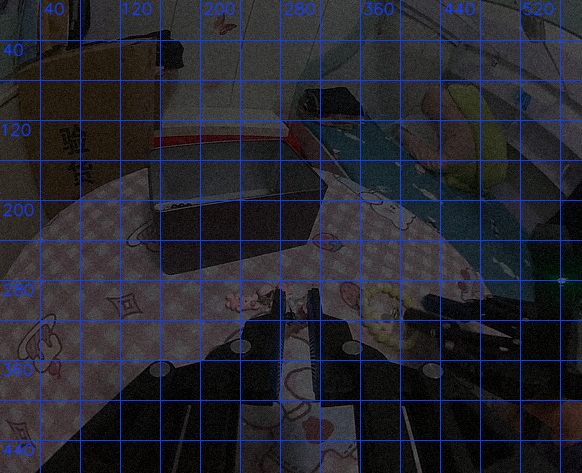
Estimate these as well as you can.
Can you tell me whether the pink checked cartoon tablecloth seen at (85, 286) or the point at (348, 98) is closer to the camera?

The pink checked cartoon tablecloth seen at (85, 286)

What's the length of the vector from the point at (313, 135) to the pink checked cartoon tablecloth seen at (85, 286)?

128.4 cm

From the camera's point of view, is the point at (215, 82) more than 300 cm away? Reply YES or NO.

NO

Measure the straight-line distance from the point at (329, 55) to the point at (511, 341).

162.7 cm

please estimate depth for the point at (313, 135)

128.7 cm

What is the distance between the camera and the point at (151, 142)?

91.4 cm

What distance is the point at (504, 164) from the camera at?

110.7 cm

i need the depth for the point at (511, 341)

12.6 cm

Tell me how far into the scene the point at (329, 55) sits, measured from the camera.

127.6 cm

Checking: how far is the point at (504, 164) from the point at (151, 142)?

181.0 cm

